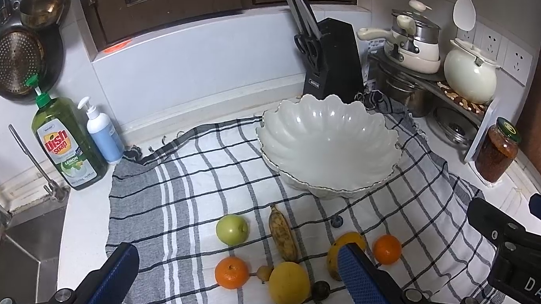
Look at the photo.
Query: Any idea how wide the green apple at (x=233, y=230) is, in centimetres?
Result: ~4.9 cm.
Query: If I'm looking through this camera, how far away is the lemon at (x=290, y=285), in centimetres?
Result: ~27.3 cm.
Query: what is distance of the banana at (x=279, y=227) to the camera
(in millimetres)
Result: ~359 mm.
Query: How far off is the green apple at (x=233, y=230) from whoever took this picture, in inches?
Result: ~13.7 in.
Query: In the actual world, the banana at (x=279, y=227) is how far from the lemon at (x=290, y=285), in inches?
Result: ~4.1 in.
